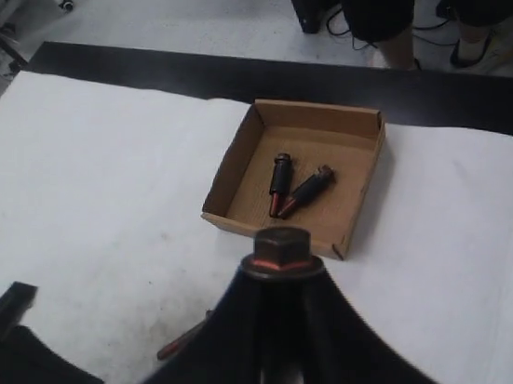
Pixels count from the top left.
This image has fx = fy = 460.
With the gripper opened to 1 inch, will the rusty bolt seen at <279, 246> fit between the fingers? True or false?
True.
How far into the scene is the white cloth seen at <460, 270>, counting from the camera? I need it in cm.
About 40 centimetres.
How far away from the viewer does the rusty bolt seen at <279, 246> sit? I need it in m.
About 0.11 metres.
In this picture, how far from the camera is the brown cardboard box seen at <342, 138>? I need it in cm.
About 51 centimetres.
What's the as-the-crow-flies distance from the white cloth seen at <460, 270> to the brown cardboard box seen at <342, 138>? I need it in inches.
About 7 inches.
